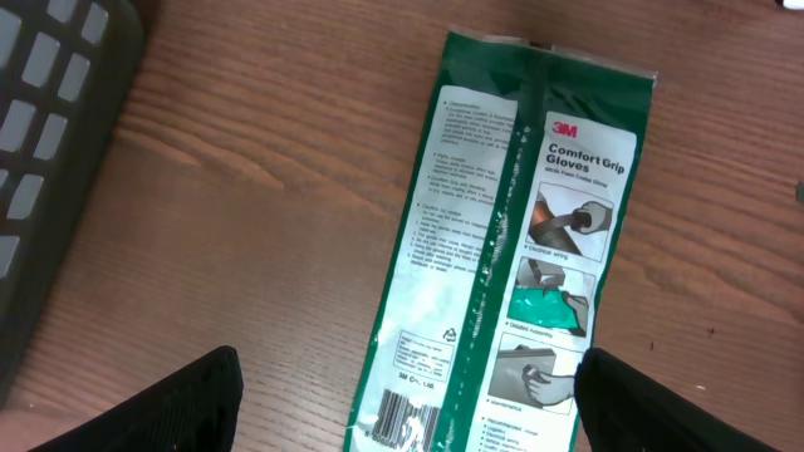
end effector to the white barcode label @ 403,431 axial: 9.5 centimeters
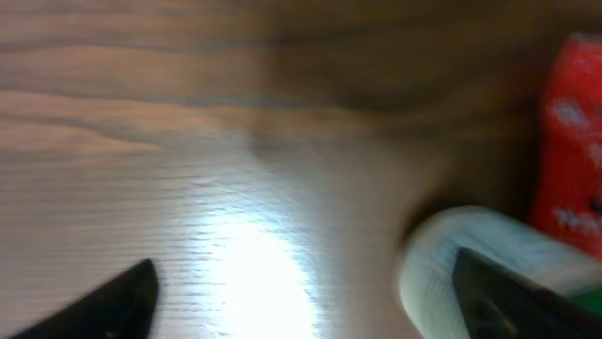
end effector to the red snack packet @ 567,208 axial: 3.9 centimeters
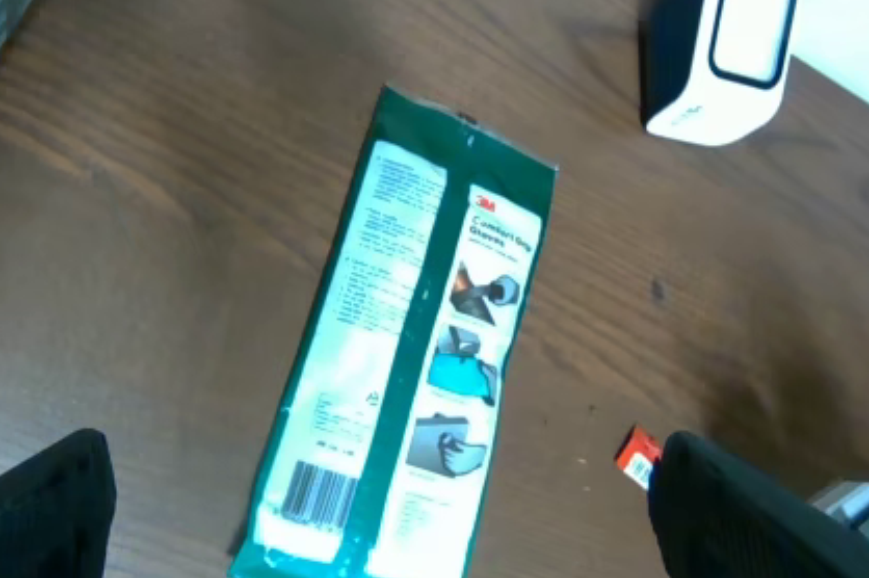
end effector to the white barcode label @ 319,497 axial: 19.4 centimeters
